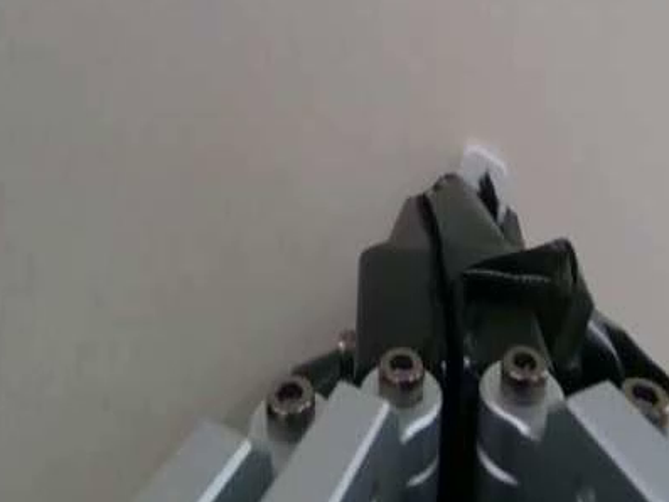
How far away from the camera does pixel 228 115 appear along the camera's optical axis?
0.375 metres

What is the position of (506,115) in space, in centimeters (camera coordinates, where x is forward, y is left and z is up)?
(46.3, -15.0, 8.8)

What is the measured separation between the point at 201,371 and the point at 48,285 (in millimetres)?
109

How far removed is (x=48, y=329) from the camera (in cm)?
36.1

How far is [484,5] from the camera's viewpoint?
43.0 cm

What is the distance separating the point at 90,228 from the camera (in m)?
0.357

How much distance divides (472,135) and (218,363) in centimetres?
24.6

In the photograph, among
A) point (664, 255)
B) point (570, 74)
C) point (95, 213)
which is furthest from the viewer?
point (664, 255)

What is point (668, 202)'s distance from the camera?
56.7 centimetres

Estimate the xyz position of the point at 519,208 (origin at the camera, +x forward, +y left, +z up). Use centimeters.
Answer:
(49.2, -17.2, 2.9)

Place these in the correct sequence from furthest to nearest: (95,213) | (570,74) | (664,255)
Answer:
1. (664,255)
2. (570,74)
3. (95,213)

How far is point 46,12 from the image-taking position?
322mm

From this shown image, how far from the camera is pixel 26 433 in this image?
0.371m

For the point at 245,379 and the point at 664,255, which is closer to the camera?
the point at 245,379

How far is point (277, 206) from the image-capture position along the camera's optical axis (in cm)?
40.3

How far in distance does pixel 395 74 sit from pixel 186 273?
0.616 feet

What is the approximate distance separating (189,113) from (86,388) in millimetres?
153

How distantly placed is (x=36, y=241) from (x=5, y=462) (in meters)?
0.112

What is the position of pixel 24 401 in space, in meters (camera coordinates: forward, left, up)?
(0.366, 0.196, -0.072)

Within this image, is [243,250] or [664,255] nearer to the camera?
[243,250]

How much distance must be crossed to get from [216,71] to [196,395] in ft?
0.572

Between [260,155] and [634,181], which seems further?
[634,181]

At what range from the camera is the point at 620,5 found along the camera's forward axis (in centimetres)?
48.2
